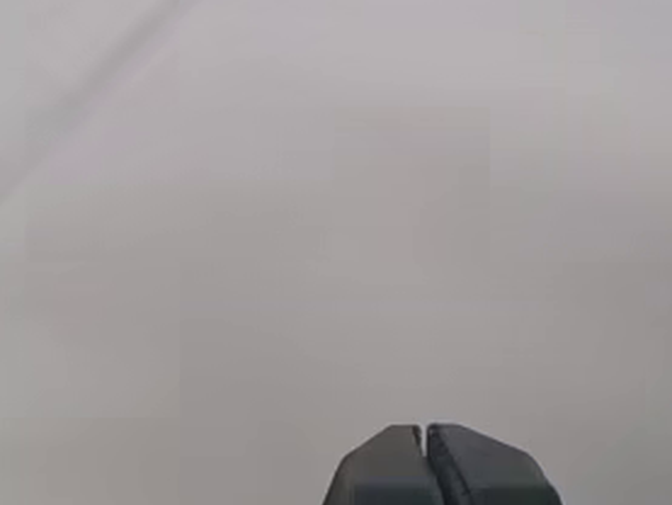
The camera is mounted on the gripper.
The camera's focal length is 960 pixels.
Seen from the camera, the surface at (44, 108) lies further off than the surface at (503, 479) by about 0.21 m.
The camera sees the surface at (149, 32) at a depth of 0.32 m.
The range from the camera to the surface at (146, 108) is 0.29 m.
